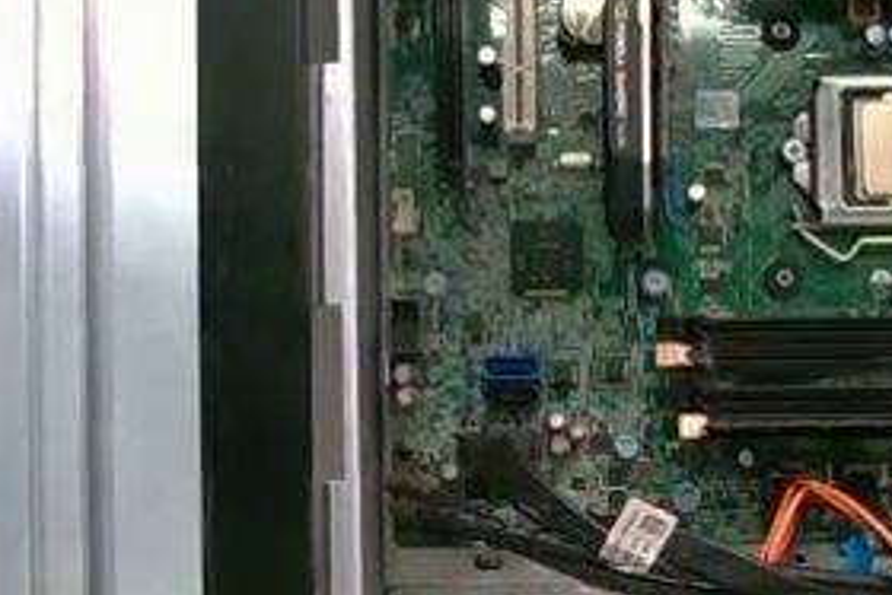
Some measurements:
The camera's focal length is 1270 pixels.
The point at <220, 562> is 6.9 inches above the work surface.
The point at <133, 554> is 0.0 inches above the work surface.
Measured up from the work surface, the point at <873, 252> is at 0.7 inches.
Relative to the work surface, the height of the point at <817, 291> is 0.7 inches.
